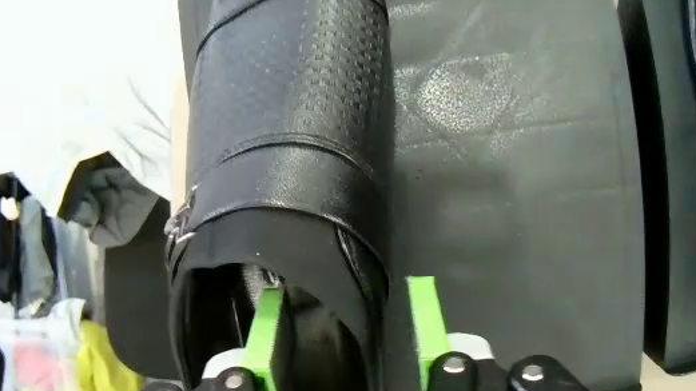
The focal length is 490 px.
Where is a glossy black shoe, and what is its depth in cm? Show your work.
Pixel: (291, 106)
Opposite edges: (188, 176), (388, 181)
Apparent size = √((388 - 188)² + (181 - 176)²) = 200 px
True size ≈ 7.2 cm
Depth = focal length × true size / apparent size = 490 × 7.2 / 200 = 17.6 cm
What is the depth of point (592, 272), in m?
0.205
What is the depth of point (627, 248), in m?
0.200
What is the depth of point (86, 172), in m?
0.779
